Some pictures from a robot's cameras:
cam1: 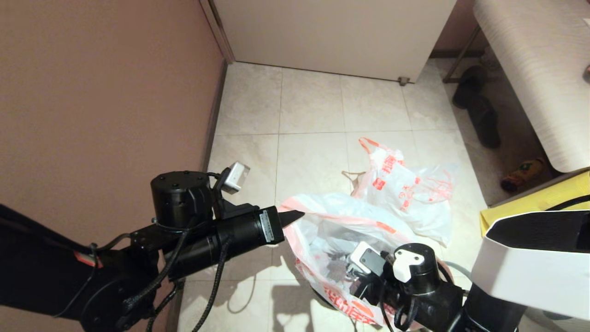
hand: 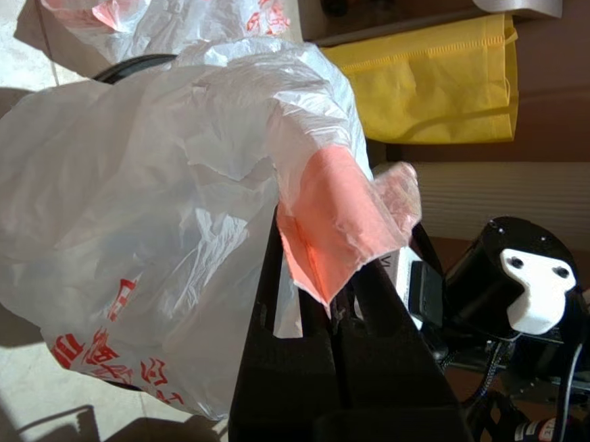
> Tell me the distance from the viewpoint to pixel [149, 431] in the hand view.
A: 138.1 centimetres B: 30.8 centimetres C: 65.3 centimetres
C
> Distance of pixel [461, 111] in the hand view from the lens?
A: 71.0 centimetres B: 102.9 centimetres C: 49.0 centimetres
A
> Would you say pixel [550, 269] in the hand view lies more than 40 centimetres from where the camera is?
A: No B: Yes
A
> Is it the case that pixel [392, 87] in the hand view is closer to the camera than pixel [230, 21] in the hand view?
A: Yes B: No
B
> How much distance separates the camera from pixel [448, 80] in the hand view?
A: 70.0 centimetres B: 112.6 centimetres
A
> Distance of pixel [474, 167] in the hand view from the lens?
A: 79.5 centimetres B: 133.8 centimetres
A
